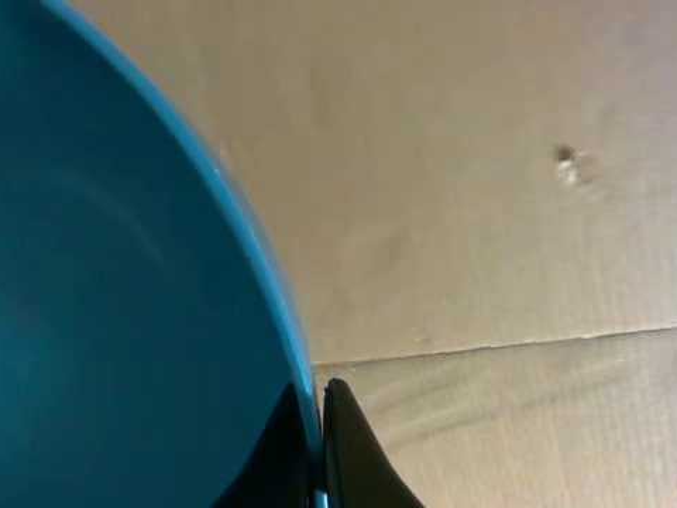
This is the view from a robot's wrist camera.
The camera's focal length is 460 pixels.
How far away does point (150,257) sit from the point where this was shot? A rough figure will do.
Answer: 5 inches.
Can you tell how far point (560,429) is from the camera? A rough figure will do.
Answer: 13 inches.
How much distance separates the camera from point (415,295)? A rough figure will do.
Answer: 12 inches.
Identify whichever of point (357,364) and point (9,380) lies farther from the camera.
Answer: Point (357,364).
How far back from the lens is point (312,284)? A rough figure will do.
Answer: 13 inches.
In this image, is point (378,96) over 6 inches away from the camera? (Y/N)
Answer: Y.
